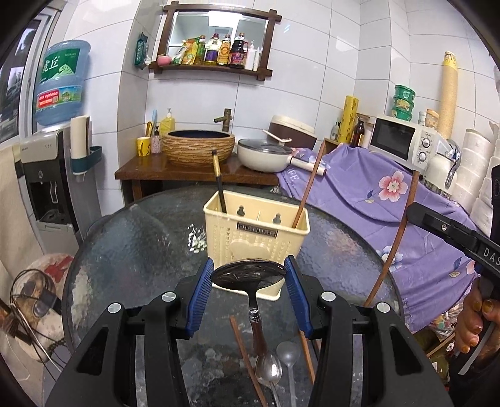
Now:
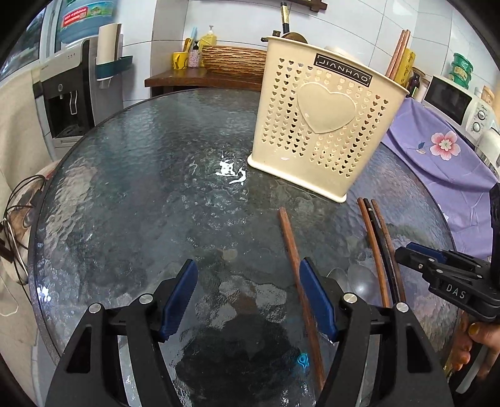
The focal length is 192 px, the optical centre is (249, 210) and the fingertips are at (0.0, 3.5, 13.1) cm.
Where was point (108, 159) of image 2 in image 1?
[101, 270]
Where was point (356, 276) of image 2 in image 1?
[284, 350]
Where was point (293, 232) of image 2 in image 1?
[240, 330]
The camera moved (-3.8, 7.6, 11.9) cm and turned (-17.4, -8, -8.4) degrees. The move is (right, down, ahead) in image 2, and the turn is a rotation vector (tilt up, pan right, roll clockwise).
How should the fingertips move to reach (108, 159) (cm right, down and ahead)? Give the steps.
Same point in image 1: (101, 270)
Lens distortion: too large to triangulate
Depth by eye ≈ 20.6 cm
Right of the camera ≈ -19.6 cm
Down from the camera ≈ -7.0 cm
From the fingertips = (right, down, depth) − fingertips = (-19.6, -7.0, 20.6) − (0.0, 3.5, 13.1) = (-19.6, -10.5, 7.5) cm
Would the fingertips close on that exact spot? no
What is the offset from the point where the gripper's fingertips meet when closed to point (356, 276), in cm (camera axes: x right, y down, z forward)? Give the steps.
Same point in image 1: (284, 350)
Lens distortion: too large to triangulate
Depth by eye ≈ 15.1 cm
Right of the camera ≈ 9.9 cm
Down from the camera ≈ 6.1 cm
From the fingertips = (right, down, depth) − fingertips = (9.9, 6.1, 15.1) − (0.0, 3.5, 13.1) = (9.9, 2.6, 2.0) cm
Would the fingertips close on that exact spot? no
